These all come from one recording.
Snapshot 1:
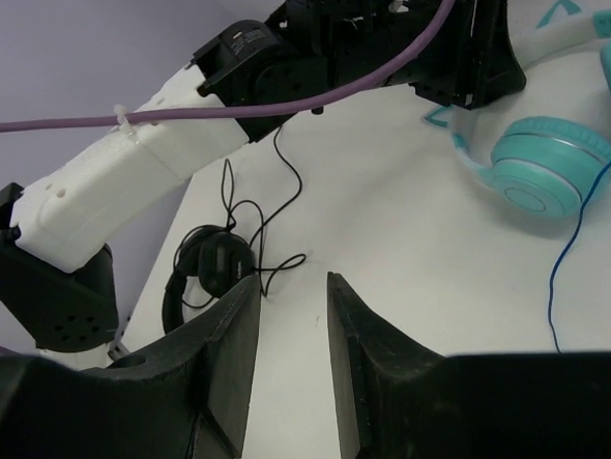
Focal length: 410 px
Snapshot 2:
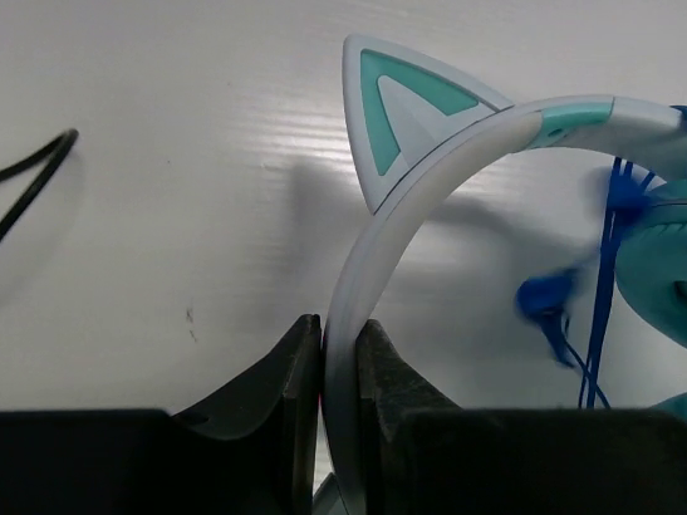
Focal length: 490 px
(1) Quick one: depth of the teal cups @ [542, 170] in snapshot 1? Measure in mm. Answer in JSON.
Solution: {"value_mm": 288}
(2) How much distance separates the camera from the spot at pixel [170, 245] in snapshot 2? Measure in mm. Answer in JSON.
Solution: {"value_mm": 191}
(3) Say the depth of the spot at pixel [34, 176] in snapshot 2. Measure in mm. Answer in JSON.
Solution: {"value_mm": 182}
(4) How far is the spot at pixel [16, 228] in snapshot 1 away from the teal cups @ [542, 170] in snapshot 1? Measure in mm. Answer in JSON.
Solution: {"value_mm": 376}
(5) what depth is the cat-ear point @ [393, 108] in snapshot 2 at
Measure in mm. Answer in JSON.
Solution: {"value_mm": 126}
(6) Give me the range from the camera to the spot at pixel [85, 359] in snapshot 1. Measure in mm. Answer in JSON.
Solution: {"value_mm": 360}
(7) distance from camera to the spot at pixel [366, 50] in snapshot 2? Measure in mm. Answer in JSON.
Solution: {"value_mm": 127}
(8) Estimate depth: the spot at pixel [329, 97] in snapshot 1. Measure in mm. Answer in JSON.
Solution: {"value_mm": 285}
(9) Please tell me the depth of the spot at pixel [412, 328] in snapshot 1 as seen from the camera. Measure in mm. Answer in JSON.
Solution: {"value_mm": 381}
